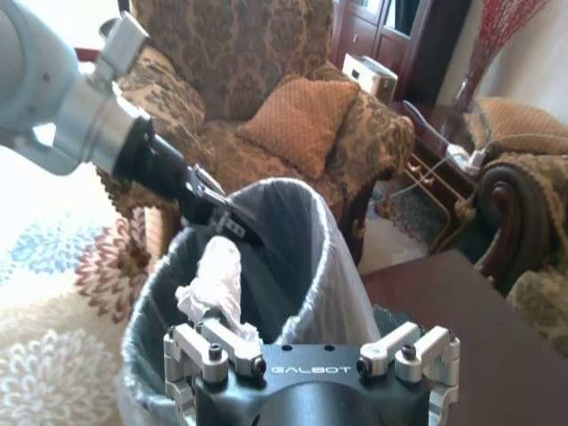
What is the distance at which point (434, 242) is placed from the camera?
1652 millimetres

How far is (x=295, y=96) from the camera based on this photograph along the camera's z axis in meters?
1.396

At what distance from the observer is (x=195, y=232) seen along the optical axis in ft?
1.214

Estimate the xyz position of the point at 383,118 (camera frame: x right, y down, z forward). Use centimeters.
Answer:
(41.9, -32.7, 125.6)

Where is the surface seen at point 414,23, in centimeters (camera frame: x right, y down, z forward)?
(96.3, -110.6, 217.1)

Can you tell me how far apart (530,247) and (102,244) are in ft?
6.158

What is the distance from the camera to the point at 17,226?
1.343 m

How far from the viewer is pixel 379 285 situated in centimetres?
82.5

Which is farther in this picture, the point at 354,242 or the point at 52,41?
the point at 354,242

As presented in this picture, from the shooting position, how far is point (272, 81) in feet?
5.016

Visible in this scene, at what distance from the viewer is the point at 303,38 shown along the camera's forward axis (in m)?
1.534

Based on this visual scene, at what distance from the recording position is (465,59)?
2231 mm

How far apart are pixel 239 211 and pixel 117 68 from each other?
176mm

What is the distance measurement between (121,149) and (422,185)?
168.1cm

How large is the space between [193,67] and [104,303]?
0.865 metres

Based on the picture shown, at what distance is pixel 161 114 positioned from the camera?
2.930 ft

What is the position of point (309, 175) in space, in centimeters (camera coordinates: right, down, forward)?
(9.3, -13.8, 123.3)

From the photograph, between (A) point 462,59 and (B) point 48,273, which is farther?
(A) point 462,59

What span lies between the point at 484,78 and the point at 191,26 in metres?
2.081

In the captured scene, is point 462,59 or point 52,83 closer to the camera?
point 52,83

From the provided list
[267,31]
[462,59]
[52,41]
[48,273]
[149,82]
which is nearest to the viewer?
[52,41]

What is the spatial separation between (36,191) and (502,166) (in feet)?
7.486

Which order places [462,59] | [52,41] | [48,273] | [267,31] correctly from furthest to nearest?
[462,59] > [267,31] > [48,273] > [52,41]
